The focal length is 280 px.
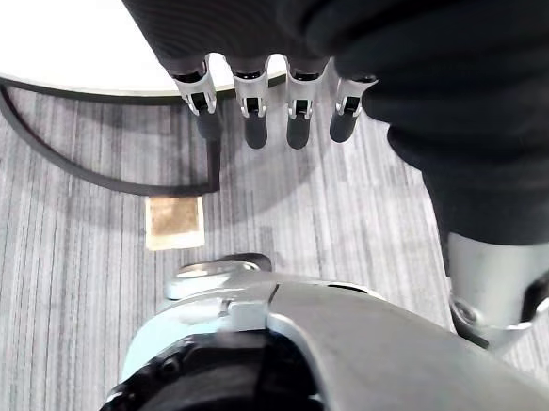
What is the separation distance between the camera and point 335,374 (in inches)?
3.21

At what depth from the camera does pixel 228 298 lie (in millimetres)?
105

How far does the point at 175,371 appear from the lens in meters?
0.080

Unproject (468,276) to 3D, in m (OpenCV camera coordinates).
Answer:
(0.059, 0.021, 0.083)

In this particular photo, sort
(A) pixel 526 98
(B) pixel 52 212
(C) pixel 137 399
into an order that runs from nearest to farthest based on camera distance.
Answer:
(A) pixel 526 98, (C) pixel 137 399, (B) pixel 52 212

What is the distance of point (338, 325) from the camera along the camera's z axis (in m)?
0.089

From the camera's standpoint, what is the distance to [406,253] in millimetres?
624

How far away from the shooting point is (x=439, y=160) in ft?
0.225

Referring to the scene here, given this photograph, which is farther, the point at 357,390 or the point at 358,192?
the point at 358,192

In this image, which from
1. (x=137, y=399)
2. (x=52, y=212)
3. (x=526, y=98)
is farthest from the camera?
(x=52, y=212)

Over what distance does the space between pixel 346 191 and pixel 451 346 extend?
58.2cm

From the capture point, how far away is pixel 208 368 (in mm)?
80

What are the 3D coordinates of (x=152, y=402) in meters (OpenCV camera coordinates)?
(-0.032, 0.051, 0.074)

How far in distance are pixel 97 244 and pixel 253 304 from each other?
1.850ft

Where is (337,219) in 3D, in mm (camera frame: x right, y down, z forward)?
(139, 31, 620)

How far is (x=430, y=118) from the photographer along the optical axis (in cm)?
6.5

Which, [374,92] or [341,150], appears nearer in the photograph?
[374,92]

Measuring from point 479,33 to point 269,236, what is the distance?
0.544 m

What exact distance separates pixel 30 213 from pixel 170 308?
594 mm

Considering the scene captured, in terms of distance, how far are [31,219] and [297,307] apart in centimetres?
65.0

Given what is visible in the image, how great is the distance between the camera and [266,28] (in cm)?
7.7

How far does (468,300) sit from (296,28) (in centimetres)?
9.4
